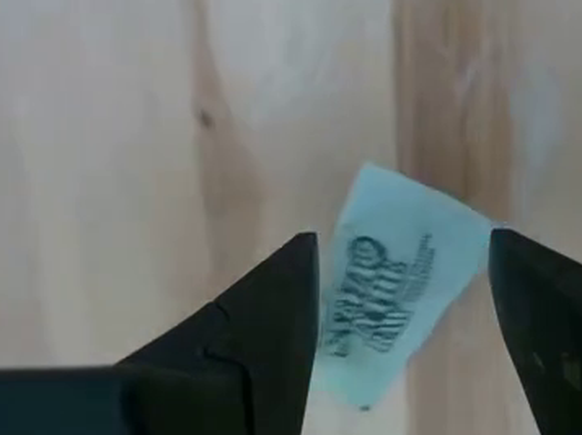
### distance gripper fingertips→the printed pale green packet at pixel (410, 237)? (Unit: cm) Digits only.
0.5

